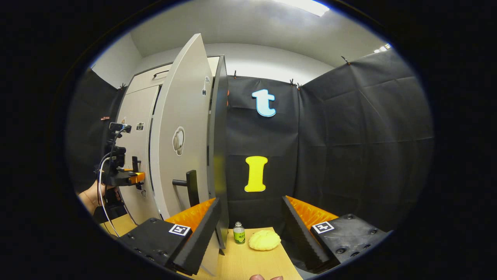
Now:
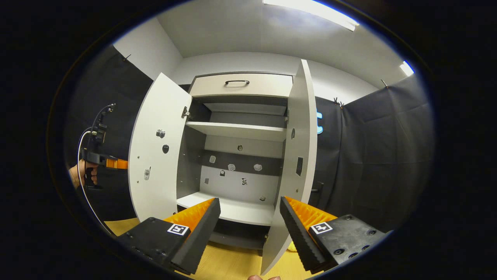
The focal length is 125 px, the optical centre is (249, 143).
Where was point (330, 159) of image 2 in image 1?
[288, 143]
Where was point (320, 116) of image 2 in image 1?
[272, 98]
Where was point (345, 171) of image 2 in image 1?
[307, 155]
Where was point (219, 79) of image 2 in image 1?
[151, 73]
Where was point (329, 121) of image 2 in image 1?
[284, 103]
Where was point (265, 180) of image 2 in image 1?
hidden
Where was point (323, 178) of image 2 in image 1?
[282, 164]
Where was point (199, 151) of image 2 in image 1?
hidden
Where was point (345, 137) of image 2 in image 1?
[303, 119]
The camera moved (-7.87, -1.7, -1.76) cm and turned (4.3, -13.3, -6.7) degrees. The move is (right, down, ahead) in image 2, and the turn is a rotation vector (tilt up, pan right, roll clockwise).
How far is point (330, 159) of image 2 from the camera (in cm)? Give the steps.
Match in image 1: (288, 143)
Lens distortion: too large to triangulate
Depth ≈ 39.7 cm
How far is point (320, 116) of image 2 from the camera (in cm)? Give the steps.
Match in image 1: (272, 98)
Lens distortion: too large to triangulate
Depth ≈ 44.1 cm
